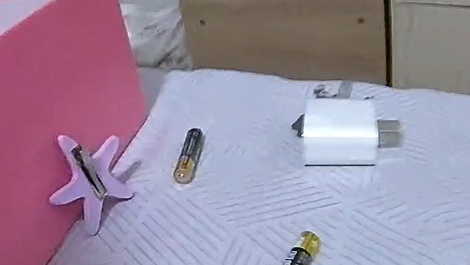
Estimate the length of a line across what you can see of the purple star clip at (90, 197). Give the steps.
Actual size ~ 4.1 cm
Edge pixels: (90, 234), (91, 155)
Size in pixels = sqrt((91 - 90)**2 + (234 - 155)**2) = 79 px
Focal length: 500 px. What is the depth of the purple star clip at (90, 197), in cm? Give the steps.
Distance = focal length * actual size / size in pixels = 500 * 4.1 / 79 = 25.9 cm
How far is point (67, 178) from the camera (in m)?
0.25
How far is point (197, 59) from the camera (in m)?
1.14
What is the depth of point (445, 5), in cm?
80.8
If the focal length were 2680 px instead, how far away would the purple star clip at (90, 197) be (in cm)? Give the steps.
Distance = focal length * actual size / size in pixels = 2680 * 4.1 / 79 = 139.1 cm
